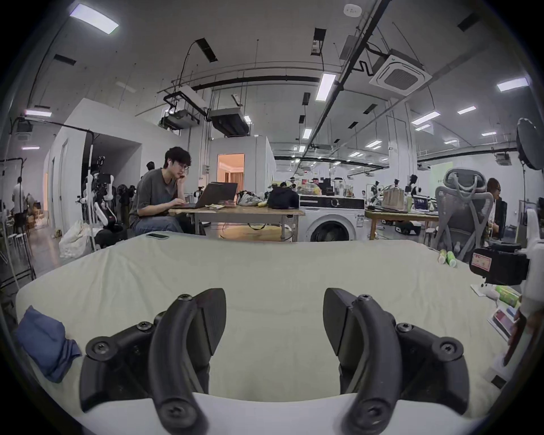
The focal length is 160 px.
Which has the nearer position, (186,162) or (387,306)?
(387,306)

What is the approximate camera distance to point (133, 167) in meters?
3.481

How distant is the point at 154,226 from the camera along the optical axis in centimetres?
104.3

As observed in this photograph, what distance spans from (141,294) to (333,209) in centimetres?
132.1

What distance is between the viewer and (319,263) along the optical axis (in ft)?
2.120

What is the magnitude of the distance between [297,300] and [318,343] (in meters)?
0.158

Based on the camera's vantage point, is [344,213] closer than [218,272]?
No

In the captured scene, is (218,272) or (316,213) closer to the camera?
(218,272)

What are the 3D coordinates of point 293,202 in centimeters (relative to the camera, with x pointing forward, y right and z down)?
(127.7, 17.1, -12.4)

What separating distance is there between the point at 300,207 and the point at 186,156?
42.06 inches

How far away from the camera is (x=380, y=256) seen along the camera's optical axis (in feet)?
2.220

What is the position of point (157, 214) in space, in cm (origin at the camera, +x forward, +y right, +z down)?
(113.2, -96.6, -2.8)

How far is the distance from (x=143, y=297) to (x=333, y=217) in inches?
51.57

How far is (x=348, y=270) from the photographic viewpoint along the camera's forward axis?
1.880 feet

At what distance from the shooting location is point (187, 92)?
2.833 m

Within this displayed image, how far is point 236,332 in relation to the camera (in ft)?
0.928

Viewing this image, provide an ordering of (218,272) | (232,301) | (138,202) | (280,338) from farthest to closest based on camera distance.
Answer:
(138,202) → (218,272) → (232,301) → (280,338)

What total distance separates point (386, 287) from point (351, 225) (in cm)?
93.2

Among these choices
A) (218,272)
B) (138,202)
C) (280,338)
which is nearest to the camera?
(280,338)

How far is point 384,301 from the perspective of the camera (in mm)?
352

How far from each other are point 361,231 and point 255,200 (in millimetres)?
972

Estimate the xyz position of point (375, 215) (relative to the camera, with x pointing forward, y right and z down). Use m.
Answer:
(1.232, 0.909, -0.020)

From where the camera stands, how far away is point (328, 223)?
52.16 inches
